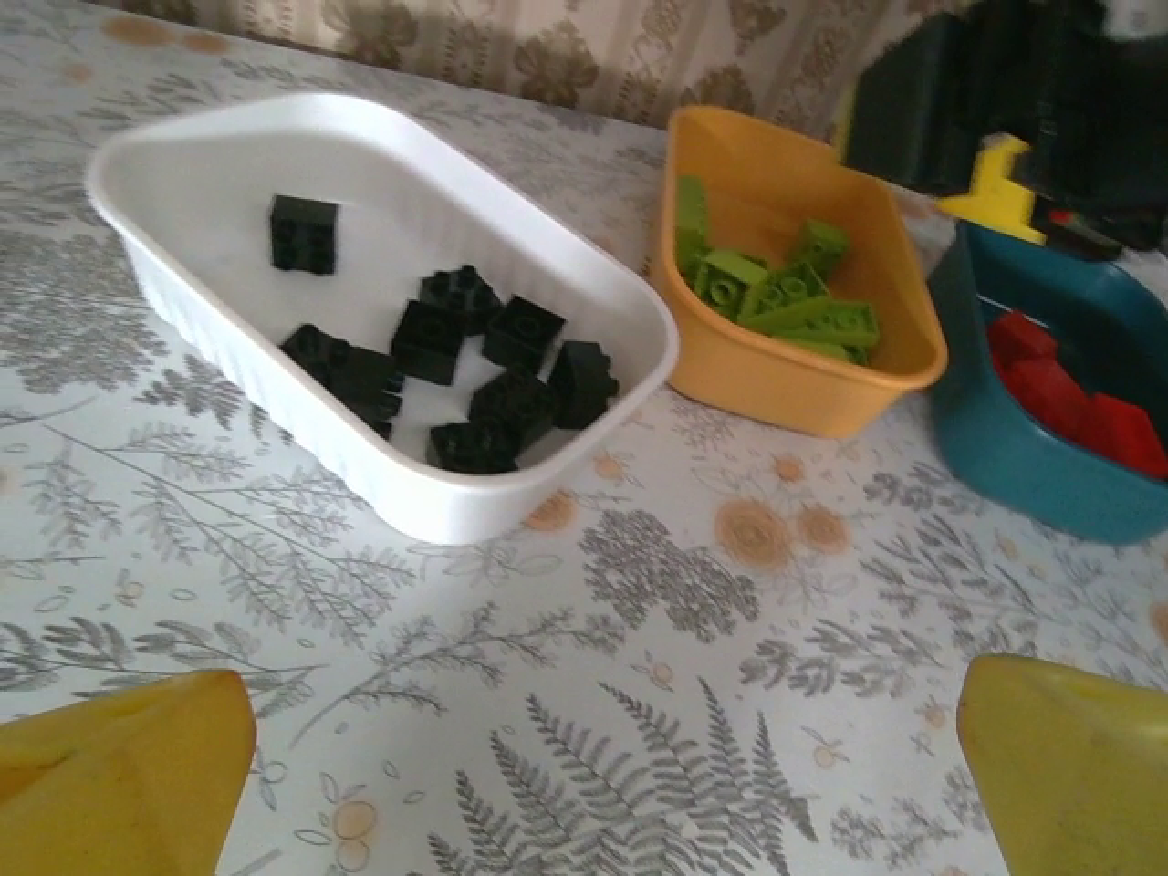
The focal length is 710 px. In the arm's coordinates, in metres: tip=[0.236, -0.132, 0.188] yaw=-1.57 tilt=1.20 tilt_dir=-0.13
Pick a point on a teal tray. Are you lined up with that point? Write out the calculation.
Teal tray: at (1042, 484)
Spot straight below the gripper: below the picture
Gap right in the picture ≈ 0.295 m
Gap up in the picture ≈ 0.198 m
Picture right, in the arm's axes = (cos(yaw), sin(yaw)) = (cos(-1.57), sin(-1.57)) = (0.001, -1.000)
Picture up, in the arm's axes = (-sin(yaw), cos(yaw)) = (1.000, 0.001)
Move = gap right × picture right + gap up × picture up = 0.295 × (0.001, -1.000) + 0.198 × (1.000, 0.001) = (0.198, -0.295) m
New position = tip + move = (0.236, -0.132) + (0.198, -0.295) = (0.434, -0.427) m
Length of the move = √(0.198² + (-0.295)²) = 0.355 m
Lined up (within 0.02 m)? 0.355 ≥ 0.02, so no
